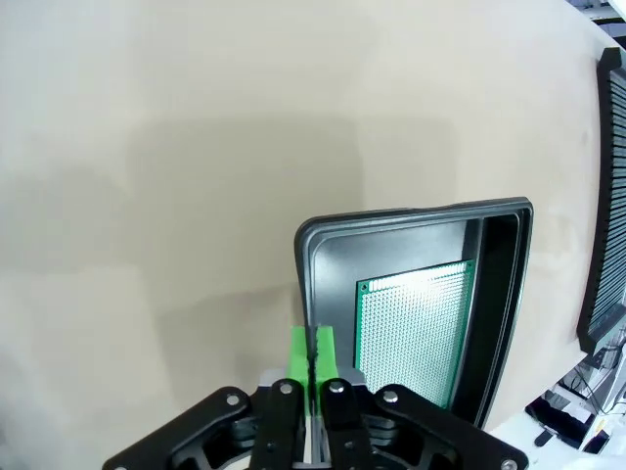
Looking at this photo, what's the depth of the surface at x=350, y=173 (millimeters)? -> 230
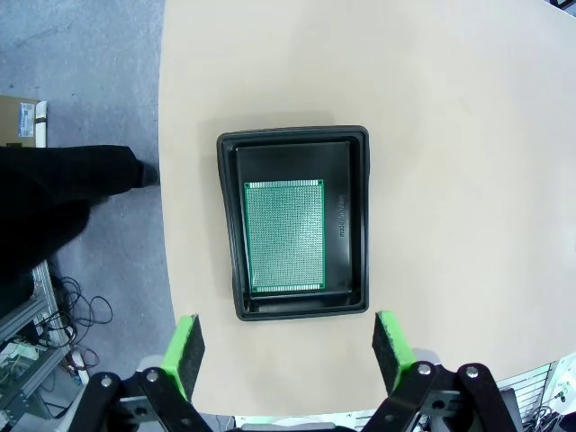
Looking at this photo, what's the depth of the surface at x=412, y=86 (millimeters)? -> 305
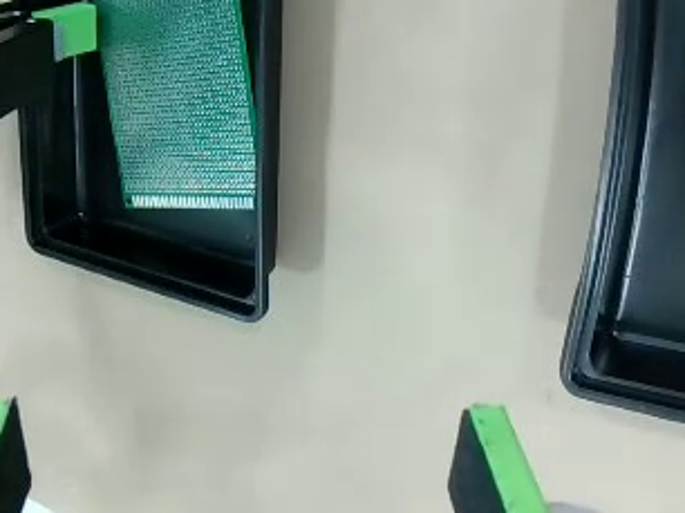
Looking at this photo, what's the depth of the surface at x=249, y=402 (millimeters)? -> 378
